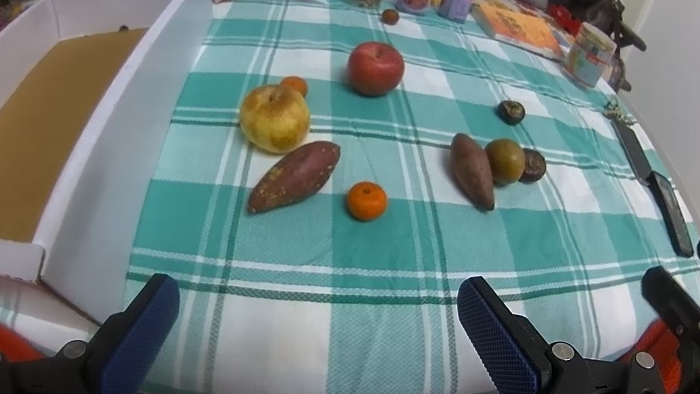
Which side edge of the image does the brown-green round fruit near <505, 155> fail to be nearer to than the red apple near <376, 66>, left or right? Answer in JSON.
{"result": "left"}
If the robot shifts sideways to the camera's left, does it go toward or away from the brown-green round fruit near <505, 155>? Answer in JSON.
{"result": "away from"}
